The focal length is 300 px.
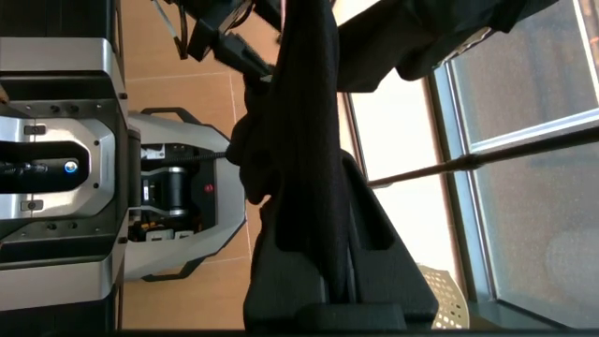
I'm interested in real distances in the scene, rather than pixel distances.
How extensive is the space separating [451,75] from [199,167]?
1.19m

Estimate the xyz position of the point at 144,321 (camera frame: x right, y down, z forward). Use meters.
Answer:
(-0.634, 0.617, 1.227)

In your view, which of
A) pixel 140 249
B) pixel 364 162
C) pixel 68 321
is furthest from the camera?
pixel 364 162

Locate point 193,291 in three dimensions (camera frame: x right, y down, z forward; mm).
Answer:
(-441, 503, 1257)

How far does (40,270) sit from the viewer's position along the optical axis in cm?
38.9

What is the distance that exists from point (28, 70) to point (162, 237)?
0.74 metres

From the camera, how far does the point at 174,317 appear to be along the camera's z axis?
124.1 cm

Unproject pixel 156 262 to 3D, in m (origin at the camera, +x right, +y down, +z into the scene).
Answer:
(-0.472, 0.303, 0.996)

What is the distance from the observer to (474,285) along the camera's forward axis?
1353 millimetres

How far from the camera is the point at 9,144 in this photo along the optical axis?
40.7 cm

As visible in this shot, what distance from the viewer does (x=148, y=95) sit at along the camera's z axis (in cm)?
124.3

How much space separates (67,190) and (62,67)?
0.17 m

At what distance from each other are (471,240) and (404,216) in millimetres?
327

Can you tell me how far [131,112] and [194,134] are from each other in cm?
22.3

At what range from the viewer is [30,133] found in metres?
0.42

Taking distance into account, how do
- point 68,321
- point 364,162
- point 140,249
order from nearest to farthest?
1. point 68,321
2. point 140,249
3. point 364,162

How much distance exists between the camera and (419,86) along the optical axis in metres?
1.42

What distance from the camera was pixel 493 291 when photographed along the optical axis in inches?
53.72

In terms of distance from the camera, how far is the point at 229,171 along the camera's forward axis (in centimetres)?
108.0

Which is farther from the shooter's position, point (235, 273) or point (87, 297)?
point (235, 273)

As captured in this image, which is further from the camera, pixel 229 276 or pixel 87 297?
pixel 229 276

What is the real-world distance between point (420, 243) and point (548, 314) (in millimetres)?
511
